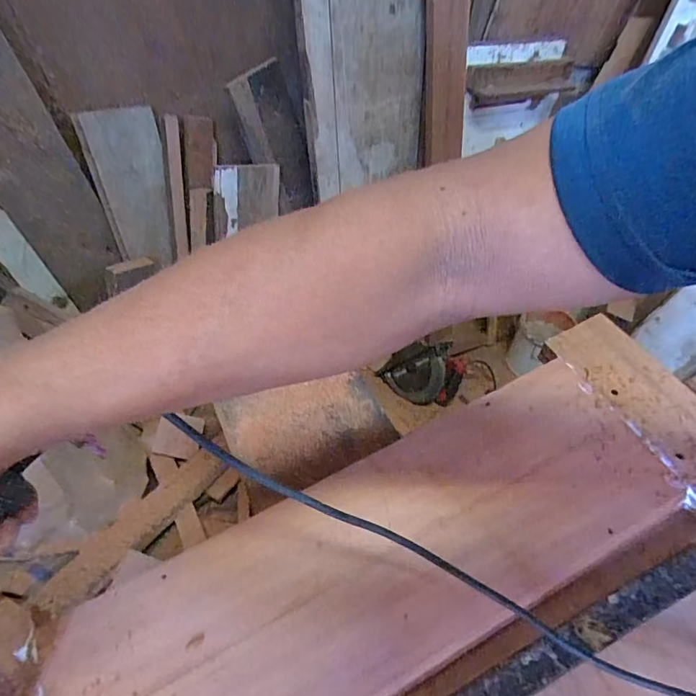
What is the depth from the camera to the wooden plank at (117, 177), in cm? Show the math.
Opposite edges: (110, 109), (163, 266)
Real size across the view ≈ 41.8 cm
Size in the image = √((163 − 110)² + (266 − 109)²) = 166 px
Focal length ≈ 470 px
Distance from the camera = focal length × real size ÷ size in the image = 470 × 41.8 ÷ 166 = 118.3 cm
